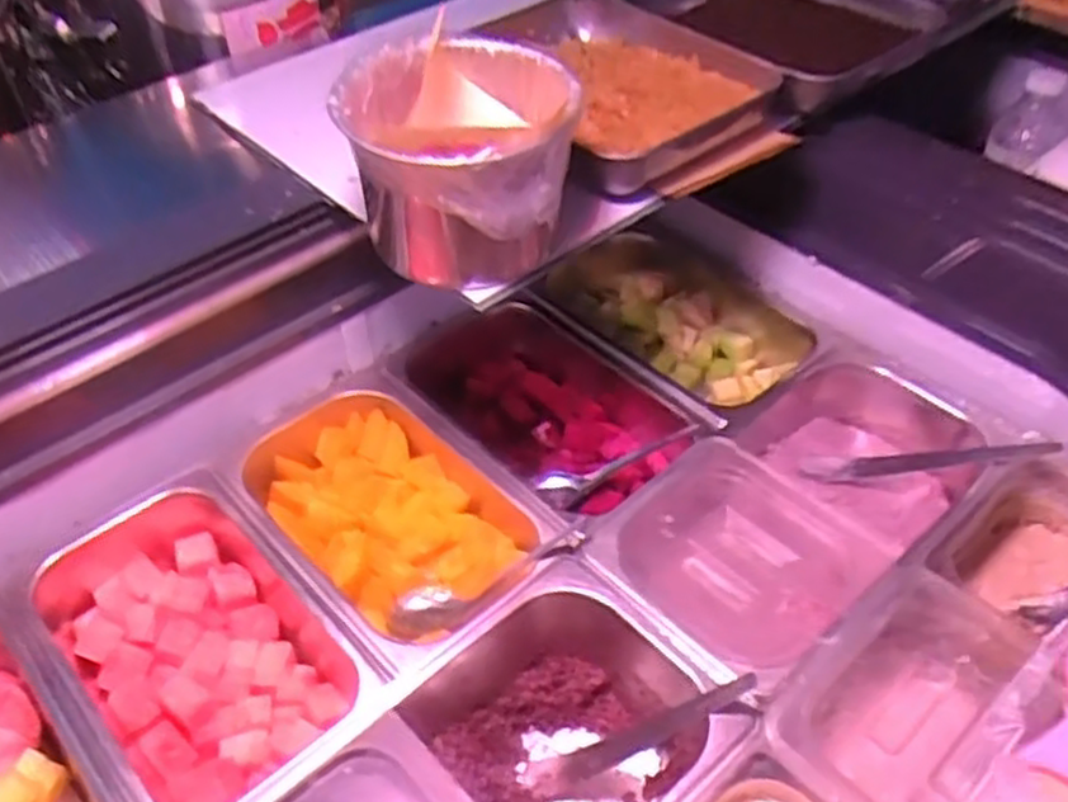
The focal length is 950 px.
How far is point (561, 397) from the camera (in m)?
0.766
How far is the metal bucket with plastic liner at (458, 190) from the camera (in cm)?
62.6
